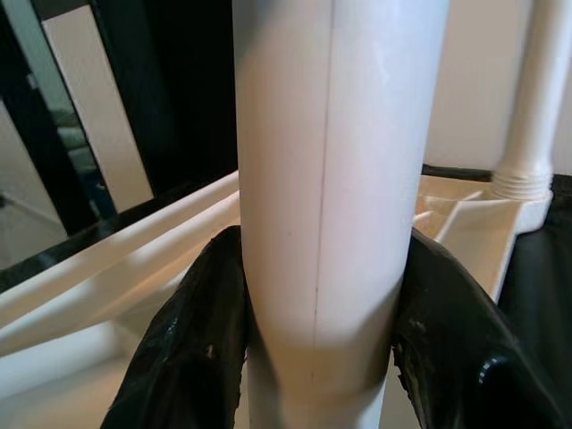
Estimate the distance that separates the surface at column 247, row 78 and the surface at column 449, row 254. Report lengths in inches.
Approx. 2.0 in
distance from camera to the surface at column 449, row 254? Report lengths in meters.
Approx. 0.071 m
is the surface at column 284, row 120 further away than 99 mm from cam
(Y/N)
N
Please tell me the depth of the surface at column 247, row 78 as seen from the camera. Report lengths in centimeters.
Approx. 6.2 cm
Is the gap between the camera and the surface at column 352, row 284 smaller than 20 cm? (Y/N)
Y
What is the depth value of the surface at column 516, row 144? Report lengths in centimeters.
Approx. 37.3 cm
